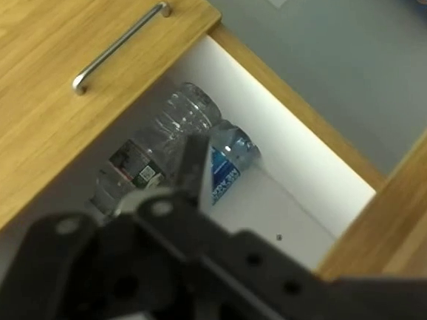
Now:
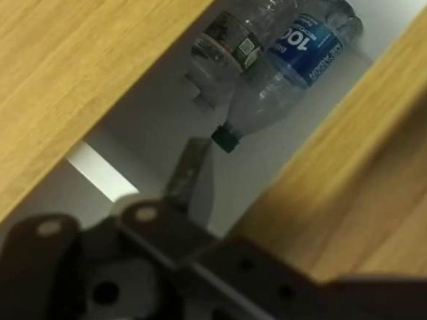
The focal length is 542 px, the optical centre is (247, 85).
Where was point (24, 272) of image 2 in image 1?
on the gripper
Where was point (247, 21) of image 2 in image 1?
[148, 150]
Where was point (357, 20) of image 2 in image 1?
[255, 147]
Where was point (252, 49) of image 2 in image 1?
[152, 175]
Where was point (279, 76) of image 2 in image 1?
hidden
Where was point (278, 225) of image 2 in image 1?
moved
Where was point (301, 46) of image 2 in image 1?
hidden
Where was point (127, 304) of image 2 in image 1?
on the gripper
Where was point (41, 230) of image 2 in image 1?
on the gripper
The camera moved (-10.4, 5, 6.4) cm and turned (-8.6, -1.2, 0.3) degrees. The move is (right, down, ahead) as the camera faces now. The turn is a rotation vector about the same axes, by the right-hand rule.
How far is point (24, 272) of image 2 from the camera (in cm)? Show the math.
Same point in image 1: it moves with the camera, so can't triangulate
Depth by eye ~ 9.5 cm
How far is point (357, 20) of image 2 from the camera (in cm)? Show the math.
Same point in image 1: (255, 147)
Lens distortion: small
Without the rotation = (255, 147) rotated by (8.6, 1.2, -0.3) degrees = (266, 65)
Parallax in x = 266 - 357 = -91 px
Pixels from centre = 266 - 247 = 19 px
Depth = (focal length * move right - pixels from centre * move ahead) / parallax = (542 * (-10.4) - 19 * 6.4) / (-91) = (-5636.8 - 121.6) / (-91) = -5758.4 / (-91) = 63.3 cm
